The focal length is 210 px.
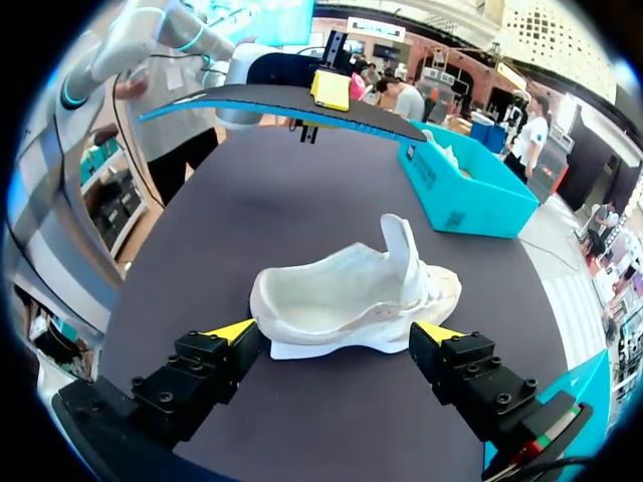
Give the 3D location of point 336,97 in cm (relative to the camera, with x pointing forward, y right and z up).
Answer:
(11.3, 0.0, 9.7)

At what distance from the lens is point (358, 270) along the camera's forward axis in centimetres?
24.3

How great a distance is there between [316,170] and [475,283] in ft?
1.534

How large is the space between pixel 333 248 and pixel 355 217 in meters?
0.097

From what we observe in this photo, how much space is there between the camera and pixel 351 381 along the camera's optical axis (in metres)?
0.227

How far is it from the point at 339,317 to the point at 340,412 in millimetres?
123

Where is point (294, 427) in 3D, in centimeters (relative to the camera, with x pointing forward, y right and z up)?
(18.0, -4.8, -21.5)

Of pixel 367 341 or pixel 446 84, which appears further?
pixel 446 84

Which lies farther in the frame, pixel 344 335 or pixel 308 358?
pixel 308 358

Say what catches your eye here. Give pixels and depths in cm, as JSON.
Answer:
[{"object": "insole", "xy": [282, 105], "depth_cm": 9.1}, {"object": "shoe", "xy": [353, 297], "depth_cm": 25.3}]

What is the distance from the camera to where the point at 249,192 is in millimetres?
455

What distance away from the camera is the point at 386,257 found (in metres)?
0.232

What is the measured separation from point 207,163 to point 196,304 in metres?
0.494

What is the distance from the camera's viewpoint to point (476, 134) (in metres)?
2.458

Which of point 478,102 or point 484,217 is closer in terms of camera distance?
point 484,217

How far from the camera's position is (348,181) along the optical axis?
0.515 metres

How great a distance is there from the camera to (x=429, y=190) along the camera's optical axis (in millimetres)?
443

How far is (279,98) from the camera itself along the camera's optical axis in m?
0.102
